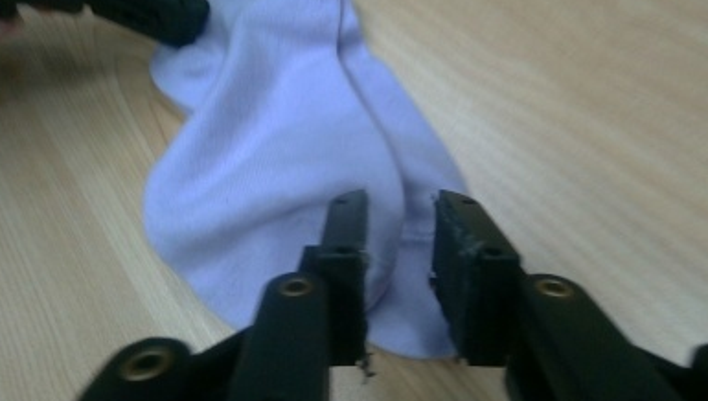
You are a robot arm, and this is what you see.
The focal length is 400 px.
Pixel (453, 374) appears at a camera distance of 12.2 centimetres.
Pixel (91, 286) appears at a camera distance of 15.5 centimetres.
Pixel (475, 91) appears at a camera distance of 16.5 centimetres.
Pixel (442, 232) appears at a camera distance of 9.0 centimetres.
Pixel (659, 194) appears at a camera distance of 13.8 centimetres.
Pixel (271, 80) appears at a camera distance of 16.2 centimetres.
